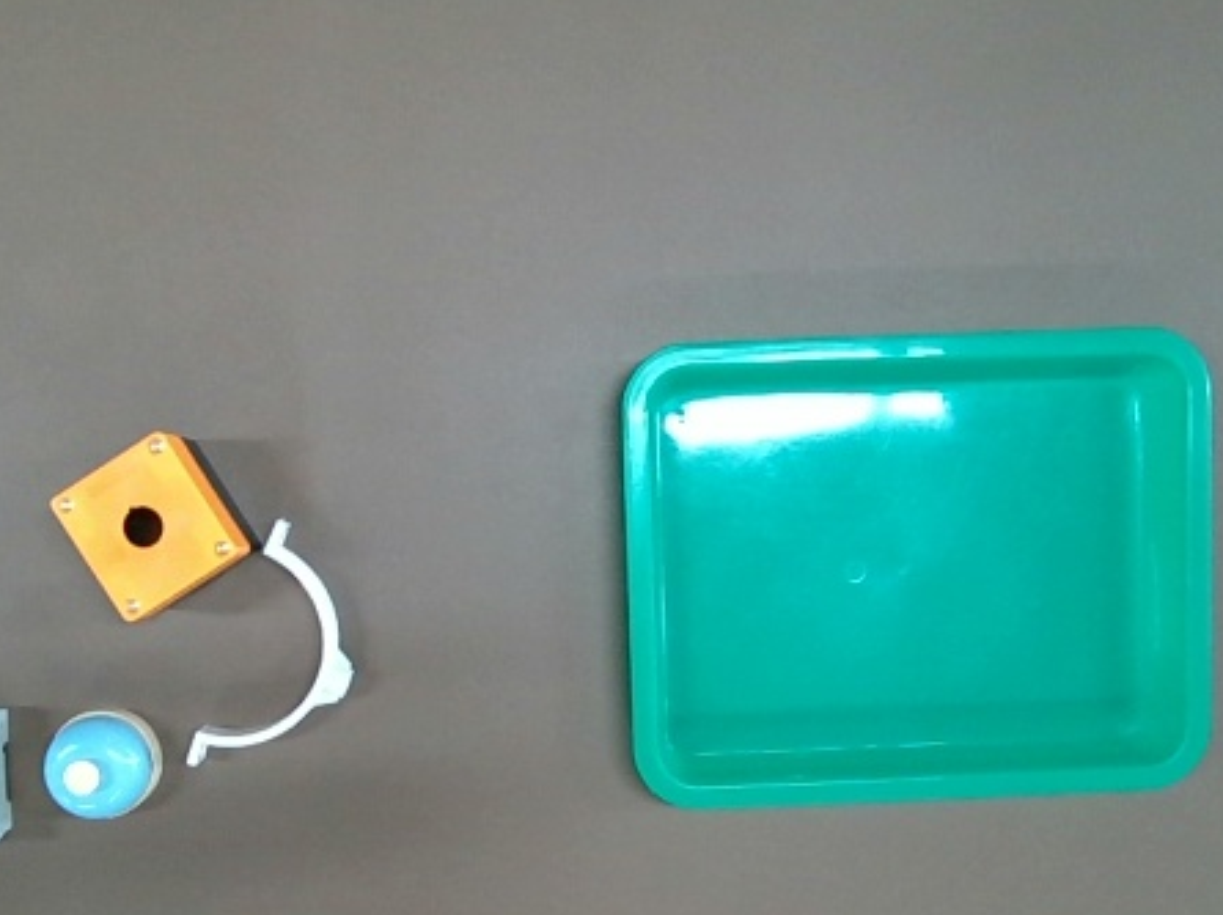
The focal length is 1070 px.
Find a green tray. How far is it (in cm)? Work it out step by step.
Location: (922, 553)
Edges: (626, 580), (1211, 555)
Span in the image = √((1211 - 626)² + (580 - 555)²) = 586 px
True span ≈ 33.2 cm
Distance = focal length · true span / span in the image = 1070 · 33.2 / 586 = 60.6 cm
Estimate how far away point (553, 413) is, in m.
0.622
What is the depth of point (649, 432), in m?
0.599
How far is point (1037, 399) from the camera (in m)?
0.621
